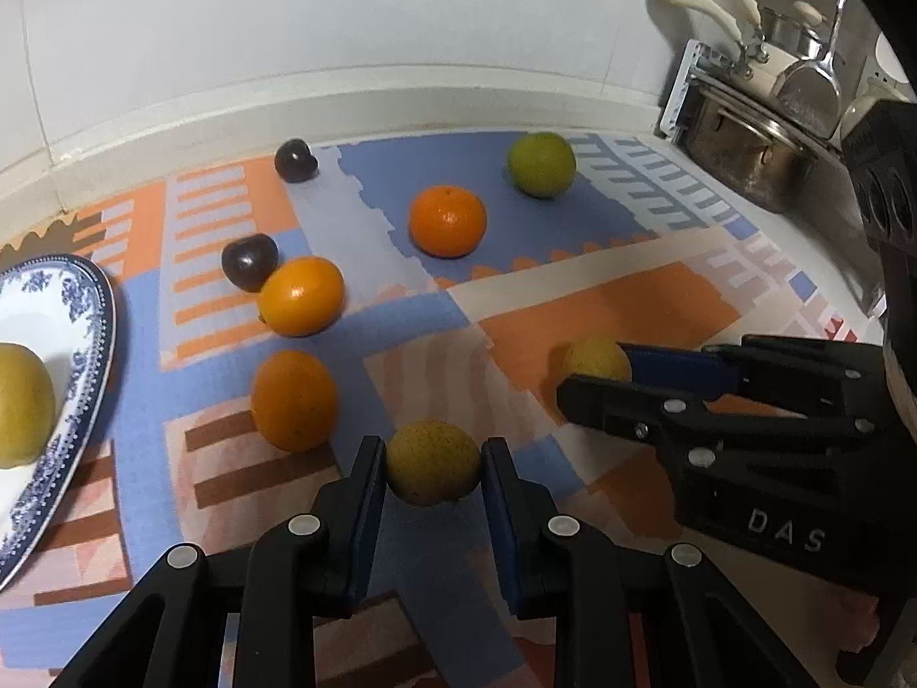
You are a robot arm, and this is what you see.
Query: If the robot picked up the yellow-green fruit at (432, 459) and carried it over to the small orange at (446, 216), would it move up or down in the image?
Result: up
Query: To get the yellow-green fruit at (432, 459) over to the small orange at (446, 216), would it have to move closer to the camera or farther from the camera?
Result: farther
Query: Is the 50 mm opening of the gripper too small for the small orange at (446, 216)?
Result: No.
